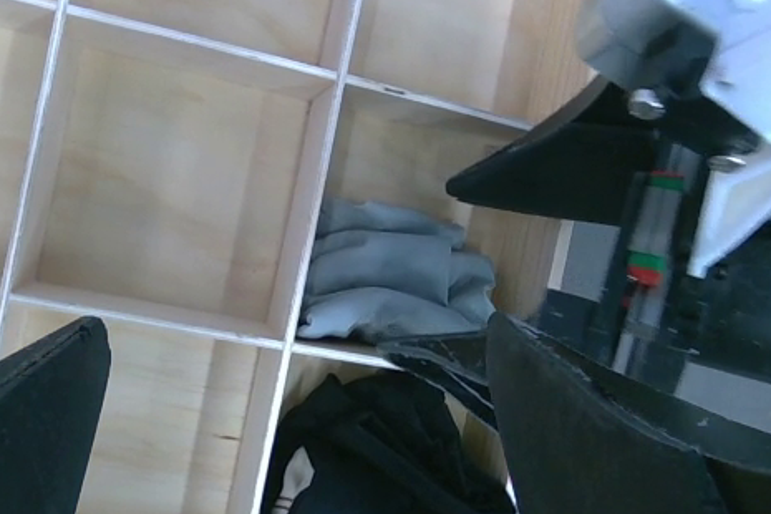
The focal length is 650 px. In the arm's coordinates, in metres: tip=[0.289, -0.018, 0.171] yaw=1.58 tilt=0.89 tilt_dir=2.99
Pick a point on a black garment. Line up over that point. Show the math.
Black garment: at (387, 511)
Going straight down, the gripper lands at: (231, 292)
Error right in the image ~ 0.059 m
Error up in the image ~ -0.088 m
Image right, in the arm's axes = (cos(yaw), sin(yaw)) = (cos(1.58), sin(1.58)) = (-0.009, 1.000)
Image up, in the arm's axes = (-sin(yaw), cos(yaw)) = (-1.000, -0.009)
Move = error right * image right + error up * image up = 0.059 * (-0.009, 1.000) + (-0.088) * (-1.000, -0.009) = (0.087, 0.060) m
Goal = tip + move = (0.289, -0.018) + (0.087, 0.060) = (0.376, 0.042) m
Length of the move = sqrt(0.087**2 + 0.060**2) = 0.106 m
Lined up already (within 0.02 m)? 0.106 >= 0.02, so no
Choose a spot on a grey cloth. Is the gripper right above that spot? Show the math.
Grey cloth: at (339, 214)
Going straight down, the gripper lands at: (231, 292)
Error right in the image ~ 0.046 m
Error up in the image ~ 0.036 m
Image right, in the arm's axes = (cos(yaw), sin(yaw)) = (cos(1.58), sin(1.58)) = (-0.009, 1.000)
Image up, in the arm's axes = (-sin(yaw), cos(yaw)) = (-1.000, -0.009)
Move = error right * image right + error up * image up = 0.046 * (-0.009, 1.000) + 0.036 * (-1.000, -0.009) = (-0.036, 0.046) m
Goal = tip + move = (0.289, -0.018) + (-0.036, 0.046) = (0.253, 0.028) m
Length of the move = sqrt((-0.036)**2 + 0.046**2) = 0.058 m
Lined up (within 0.02 m)? 0.058 >= 0.02, so no
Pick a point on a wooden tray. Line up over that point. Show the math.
Wooden tray: at (70, 82)
Going straight down, the gripper lands at: (231, 292)
Error right in the image ~ -0.069 m
Error up in the image ~ 0.091 m
Image right, in the arm's axes = (cos(yaw), sin(yaw)) = (cos(1.58), sin(1.58)) = (-0.009, 1.000)
Image up, in the arm's axes = (-sin(yaw), cos(yaw)) = (-1.000, -0.009)
Move = error right * image right + error up * image up = -0.069 * (-0.009, 1.000) + 0.091 * (-1.000, -0.009) = (-0.090, -0.070) m
Goal = tip + move = (0.289, -0.018) + (-0.090, -0.070) = (0.199, -0.088) m
Length of the move = sqrt((-0.090)**2 + (-0.070)**2) = 0.114 m
Lined up already (within 0.02 m)? 0.114 >= 0.02, so no
